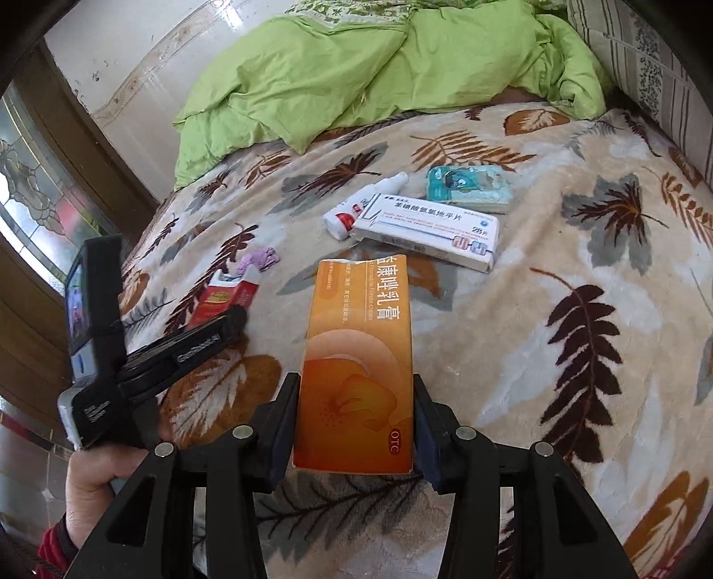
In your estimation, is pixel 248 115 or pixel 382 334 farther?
pixel 248 115

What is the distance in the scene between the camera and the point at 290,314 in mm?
226

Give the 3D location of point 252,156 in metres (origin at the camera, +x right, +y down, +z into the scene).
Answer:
(-0.213, -0.324, 0.499)

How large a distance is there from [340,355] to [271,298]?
6.05 inches

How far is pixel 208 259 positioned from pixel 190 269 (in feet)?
0.113

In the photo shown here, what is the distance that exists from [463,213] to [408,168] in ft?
0.440

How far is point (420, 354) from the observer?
0.539 ft

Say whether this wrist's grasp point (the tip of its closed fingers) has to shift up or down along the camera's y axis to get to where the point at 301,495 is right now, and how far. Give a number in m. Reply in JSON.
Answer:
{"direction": "down", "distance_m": 0.076}

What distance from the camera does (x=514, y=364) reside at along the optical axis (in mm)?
137

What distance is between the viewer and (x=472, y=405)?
0.439 ft

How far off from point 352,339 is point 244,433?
0.058m

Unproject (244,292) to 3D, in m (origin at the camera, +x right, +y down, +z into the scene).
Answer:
(-0.102, -0.014, 0.248)

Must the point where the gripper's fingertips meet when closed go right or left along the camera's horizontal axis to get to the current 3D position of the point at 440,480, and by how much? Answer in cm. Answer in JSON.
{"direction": "right", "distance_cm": 2.4}

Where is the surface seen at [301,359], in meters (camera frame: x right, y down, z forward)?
(-0.036, 0.038, 0.195)

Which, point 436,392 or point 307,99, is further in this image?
point 307,99

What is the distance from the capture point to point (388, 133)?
37.2cm

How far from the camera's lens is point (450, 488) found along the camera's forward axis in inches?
2.47

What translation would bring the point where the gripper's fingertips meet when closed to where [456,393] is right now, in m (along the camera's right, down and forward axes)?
(0.058, 0.012, 0.012)

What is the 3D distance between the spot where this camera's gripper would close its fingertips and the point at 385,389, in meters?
0.031

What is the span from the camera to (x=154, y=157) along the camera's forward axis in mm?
828

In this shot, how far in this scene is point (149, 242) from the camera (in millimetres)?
530

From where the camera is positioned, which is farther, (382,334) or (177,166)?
(177,166)

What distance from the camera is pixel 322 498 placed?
130 mm

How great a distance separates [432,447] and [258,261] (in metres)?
0.261

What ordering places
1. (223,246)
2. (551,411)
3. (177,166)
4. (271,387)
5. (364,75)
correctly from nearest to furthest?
1. (551,411)
2. (271,387)
3. (223,246)
4. (364,75)
5. (177,166)

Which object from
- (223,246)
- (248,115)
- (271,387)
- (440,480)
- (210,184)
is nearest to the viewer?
(440,480)

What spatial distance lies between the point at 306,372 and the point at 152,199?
4.097 ft
